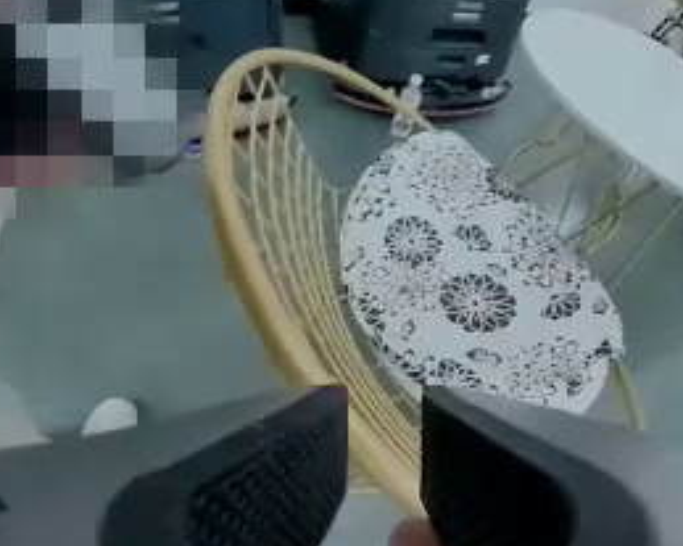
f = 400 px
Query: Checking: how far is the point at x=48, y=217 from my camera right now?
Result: 943 millimeters.
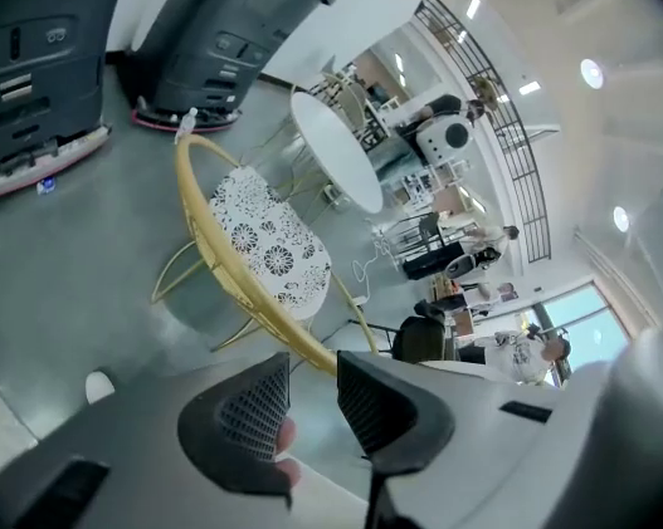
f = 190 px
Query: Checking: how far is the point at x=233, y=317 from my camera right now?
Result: 749 millimeters.
